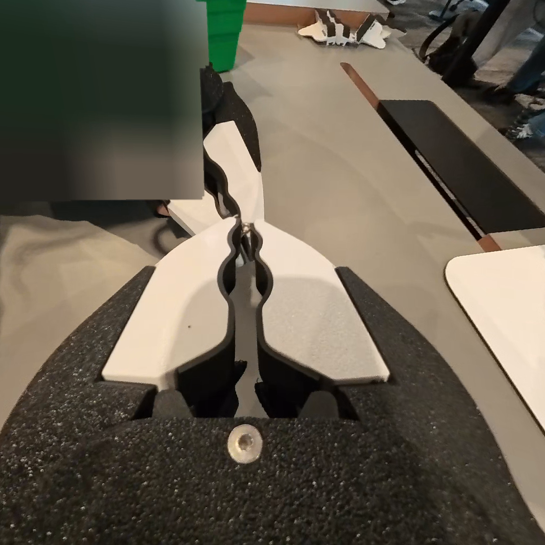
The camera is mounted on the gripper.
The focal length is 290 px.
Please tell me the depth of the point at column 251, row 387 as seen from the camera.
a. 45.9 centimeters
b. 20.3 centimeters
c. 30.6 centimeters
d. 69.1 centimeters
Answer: b
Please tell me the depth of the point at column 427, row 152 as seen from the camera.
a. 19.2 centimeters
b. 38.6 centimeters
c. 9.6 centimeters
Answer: b
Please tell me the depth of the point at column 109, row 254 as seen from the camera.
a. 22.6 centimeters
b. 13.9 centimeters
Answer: a
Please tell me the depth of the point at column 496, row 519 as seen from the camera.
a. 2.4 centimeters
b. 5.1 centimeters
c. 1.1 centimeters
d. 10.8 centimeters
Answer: b
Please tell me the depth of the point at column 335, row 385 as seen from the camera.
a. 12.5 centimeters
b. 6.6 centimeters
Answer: b
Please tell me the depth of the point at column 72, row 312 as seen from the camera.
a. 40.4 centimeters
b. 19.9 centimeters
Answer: b
